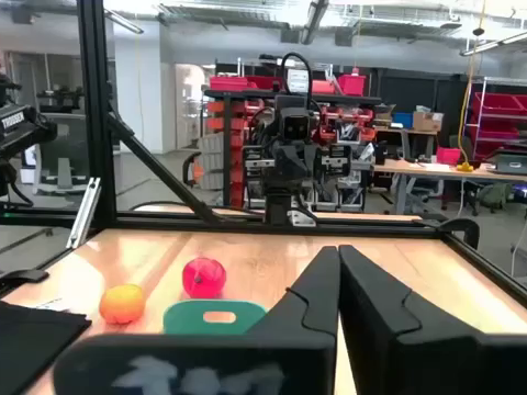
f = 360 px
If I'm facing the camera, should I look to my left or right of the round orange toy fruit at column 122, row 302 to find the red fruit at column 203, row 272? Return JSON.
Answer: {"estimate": "left"}
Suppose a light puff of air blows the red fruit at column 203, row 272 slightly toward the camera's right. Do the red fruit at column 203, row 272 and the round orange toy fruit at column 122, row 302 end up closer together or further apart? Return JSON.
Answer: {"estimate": "further apart"}
